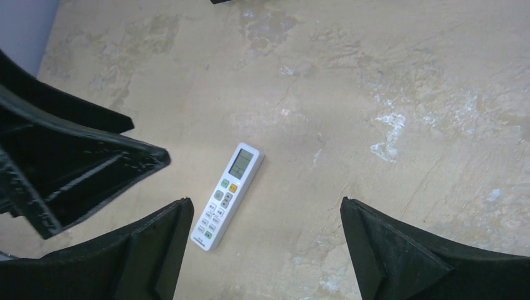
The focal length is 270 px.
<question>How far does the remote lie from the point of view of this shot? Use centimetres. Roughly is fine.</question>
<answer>Its depth is about 36 cm.</answer>
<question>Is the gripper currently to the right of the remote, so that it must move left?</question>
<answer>yep</answer>
